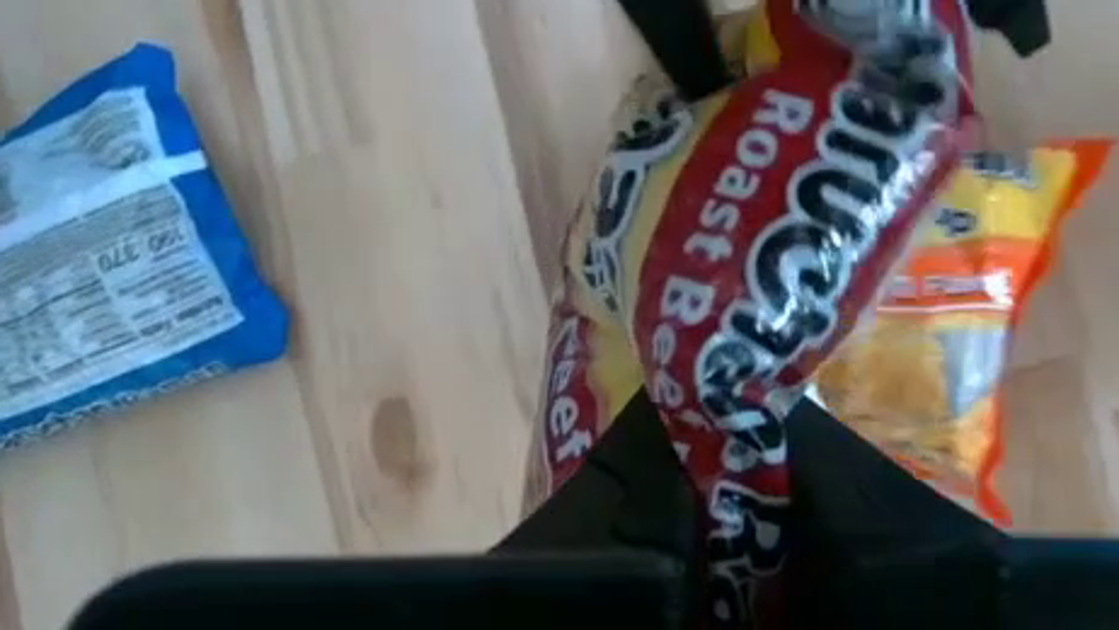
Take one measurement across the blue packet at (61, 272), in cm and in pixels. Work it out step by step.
True size ≈ 10.5 cm
Edge pixels: (9, 132), (113, 411)
Size in pixels = sqrt((113 - 9)^2 + (411 - 132)^2) = 298 px
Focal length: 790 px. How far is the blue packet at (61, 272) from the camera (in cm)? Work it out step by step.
Depth = focal length * true size / size in pixels = 790 * 10.5 / 298 = 27.8 cm
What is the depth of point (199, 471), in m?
0.28
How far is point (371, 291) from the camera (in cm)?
28.4
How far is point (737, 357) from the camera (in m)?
0.08
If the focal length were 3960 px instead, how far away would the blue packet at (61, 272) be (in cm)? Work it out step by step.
Depth = focal length * true size / size in pixels = 3960 * 10.5 / 298 = 139.5 cm
